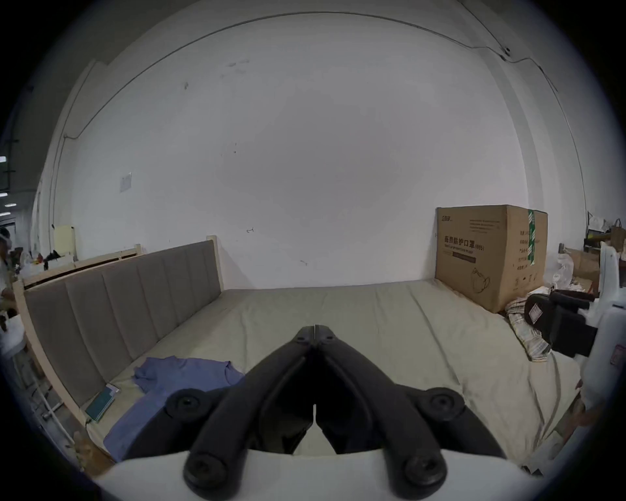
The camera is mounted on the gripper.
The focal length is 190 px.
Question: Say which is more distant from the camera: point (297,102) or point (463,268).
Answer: Point (297,102) is further away.

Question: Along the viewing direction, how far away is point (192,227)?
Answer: Point (192,227) sits about 44.5 inches away.

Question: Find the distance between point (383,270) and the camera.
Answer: It's about 45.5 inches away.

